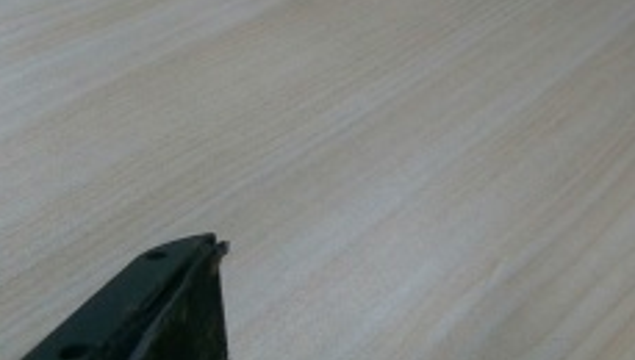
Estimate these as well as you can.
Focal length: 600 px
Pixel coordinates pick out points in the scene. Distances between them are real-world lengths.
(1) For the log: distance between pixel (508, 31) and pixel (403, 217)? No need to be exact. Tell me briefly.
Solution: 9 centimetres or so.
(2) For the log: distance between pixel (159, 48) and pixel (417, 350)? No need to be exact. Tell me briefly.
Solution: 11 centimetres or so.
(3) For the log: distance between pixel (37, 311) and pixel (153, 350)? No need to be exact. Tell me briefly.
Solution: 7 centimetres or so.
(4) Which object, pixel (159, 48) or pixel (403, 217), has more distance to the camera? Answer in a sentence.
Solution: That's pixel (159, 48).
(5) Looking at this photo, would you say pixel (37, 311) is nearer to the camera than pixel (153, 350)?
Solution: nope
